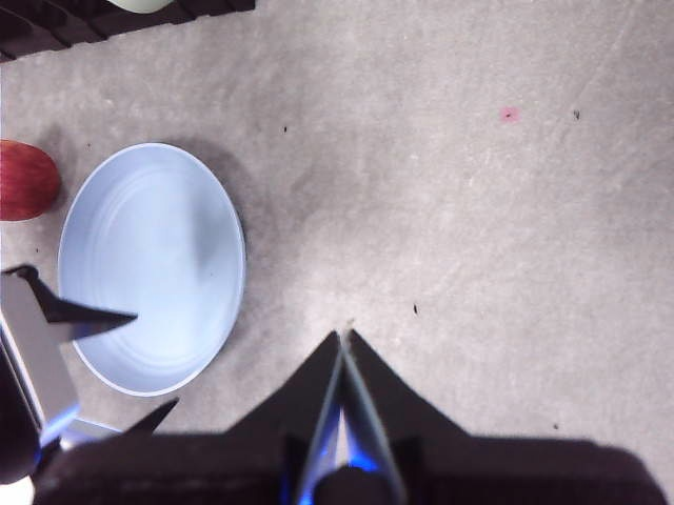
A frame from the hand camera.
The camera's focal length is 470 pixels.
Is the claim 'the apple is not on the left side of the photo' correct? Return JSON. Answer: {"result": "no"}
Would the apple get closer to the centre if the camera's view shifted right? Return JSON. Answer: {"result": "no"}
